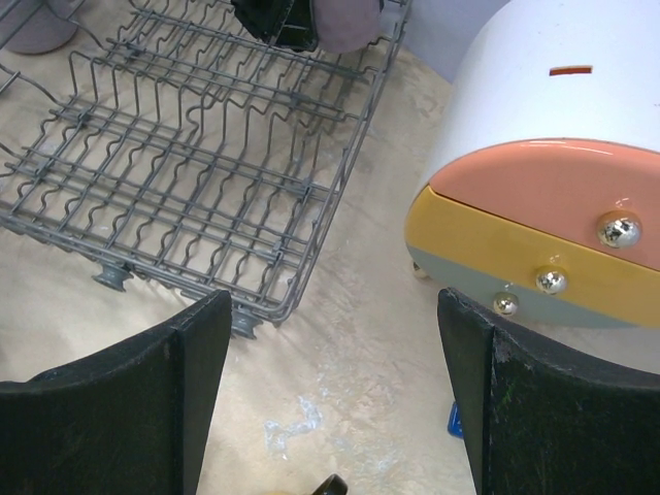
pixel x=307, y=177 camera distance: 47.5 cm
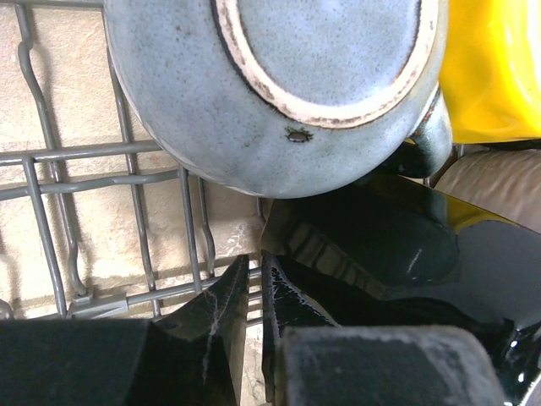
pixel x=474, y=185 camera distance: 18.7 cm
